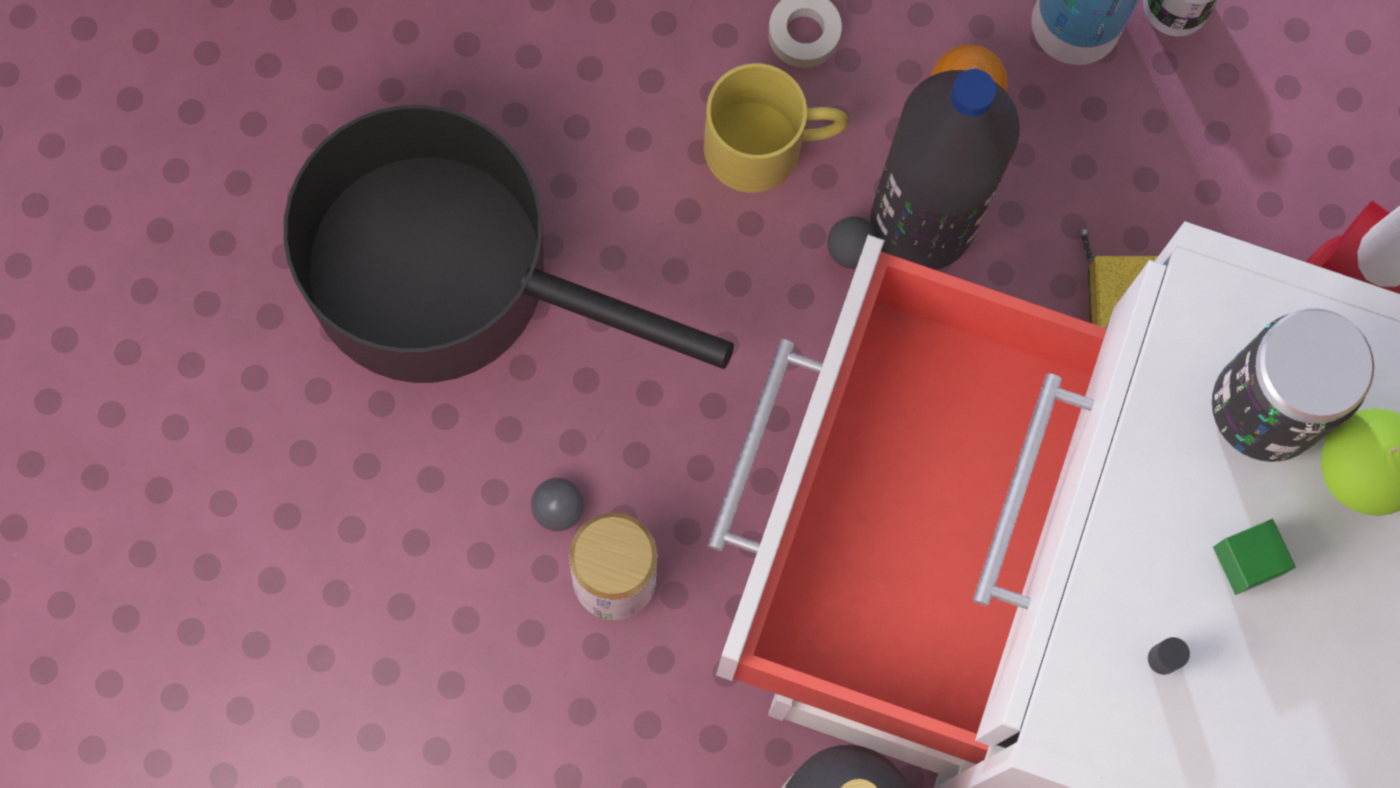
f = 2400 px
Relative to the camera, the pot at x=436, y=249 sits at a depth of 1.97 meters.
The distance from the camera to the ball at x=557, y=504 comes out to 1.88 meters.
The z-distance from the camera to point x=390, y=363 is 1.88 meters.
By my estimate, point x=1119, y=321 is 1.60 meters from the camera.
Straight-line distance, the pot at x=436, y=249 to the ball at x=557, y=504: 0.24 meters.
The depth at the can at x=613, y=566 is 1.79 meters.
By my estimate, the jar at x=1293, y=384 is 1.39 meters from the camera.
